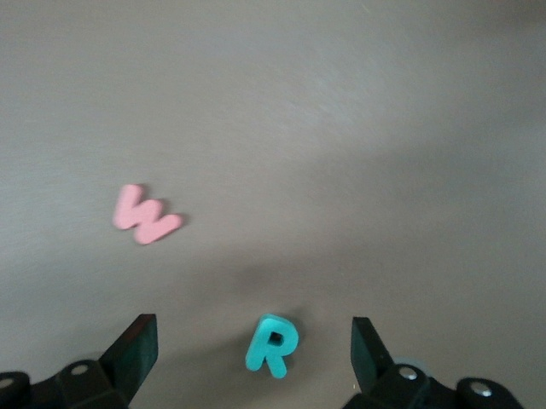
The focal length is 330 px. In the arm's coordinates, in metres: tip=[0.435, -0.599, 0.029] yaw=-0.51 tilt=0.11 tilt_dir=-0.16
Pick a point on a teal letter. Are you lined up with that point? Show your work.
Teal letter: at (275, 338)
Spot straight below the gripper: (252, 307)
Gap right in the picture ≈ 0.014 m
Gap up in the picture ≈ -0.019 m
Picture right, in the arm's axes = (cos(yaw), sin(yaw)) = (cos(-0.51), sin(-0.51)) = (0.873, -0.488)
Picture up, in the arm's axes = (-sin(yaw), cos(yaw)) = (0.488, 0.873)
Move = gap right × picture right + gap up × picture up = 0.014 × (0.873, -0.488) + (-0.019) × (0.488, 0.873) = (0.003, -0.023) m
Goal = tip + move = (0.435, -0.599) + (0.003, -0.023) = (0.438, -0.622) m
Distance to move = √(0.003² + (-0.023)²) = 0.023 m
Lined up (within 0.02 m)? 0.023 ≥ 0.02, so no
